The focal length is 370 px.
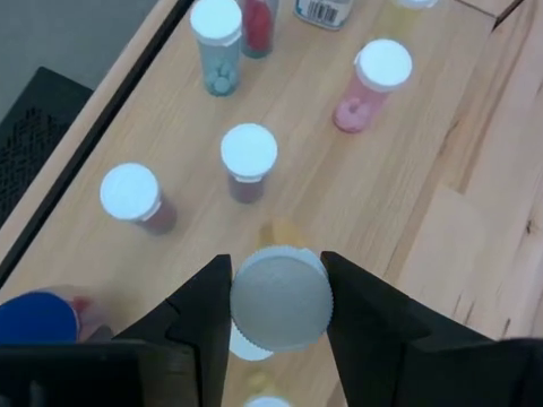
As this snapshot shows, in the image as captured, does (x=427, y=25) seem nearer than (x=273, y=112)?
No

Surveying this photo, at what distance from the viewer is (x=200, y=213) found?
0.221 metres

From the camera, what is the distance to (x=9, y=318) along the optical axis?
12.5cm

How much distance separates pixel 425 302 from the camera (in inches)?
10.60

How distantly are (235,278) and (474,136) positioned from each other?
0.919ft

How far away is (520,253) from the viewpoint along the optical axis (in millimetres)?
285

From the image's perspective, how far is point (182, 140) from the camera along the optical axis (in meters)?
0.231

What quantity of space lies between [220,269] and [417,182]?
185mm

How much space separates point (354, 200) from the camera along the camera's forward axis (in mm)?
234

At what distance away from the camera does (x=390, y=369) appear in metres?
0.066

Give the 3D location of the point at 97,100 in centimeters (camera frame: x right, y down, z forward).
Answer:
(-13.1, -7.8, 26.5)

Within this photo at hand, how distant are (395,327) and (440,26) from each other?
27.0cm

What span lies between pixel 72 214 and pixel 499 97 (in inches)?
13.17

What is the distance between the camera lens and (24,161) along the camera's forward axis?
0.517 m

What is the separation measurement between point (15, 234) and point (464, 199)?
327mm

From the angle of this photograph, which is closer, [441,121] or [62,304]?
[62,304]

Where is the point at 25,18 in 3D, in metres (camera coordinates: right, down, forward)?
(-0.837, -0.630, 1.171)

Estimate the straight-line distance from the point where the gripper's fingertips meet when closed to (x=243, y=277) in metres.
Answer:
0.021

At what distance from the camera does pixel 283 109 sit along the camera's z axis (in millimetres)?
243

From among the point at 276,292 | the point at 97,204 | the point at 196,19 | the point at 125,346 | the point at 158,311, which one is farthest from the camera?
the point at 97,204

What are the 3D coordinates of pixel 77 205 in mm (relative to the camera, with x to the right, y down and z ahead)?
(-118, 1, 213)

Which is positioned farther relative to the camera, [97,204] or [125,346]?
[97,204]

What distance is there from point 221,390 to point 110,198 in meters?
0.104

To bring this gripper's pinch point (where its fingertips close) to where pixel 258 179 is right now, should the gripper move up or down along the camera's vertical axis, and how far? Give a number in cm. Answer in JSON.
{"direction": "up", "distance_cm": 3.1}

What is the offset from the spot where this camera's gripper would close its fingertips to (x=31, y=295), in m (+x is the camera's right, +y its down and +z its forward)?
(-0.094, 0.016, 0.024)

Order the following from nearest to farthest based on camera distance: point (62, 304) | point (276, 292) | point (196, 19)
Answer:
point (276, 292)
point (62, 304)
point (196, 19)

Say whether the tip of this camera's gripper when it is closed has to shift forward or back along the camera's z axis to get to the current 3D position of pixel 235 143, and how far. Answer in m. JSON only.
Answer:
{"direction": "forward", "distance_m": 0.059}
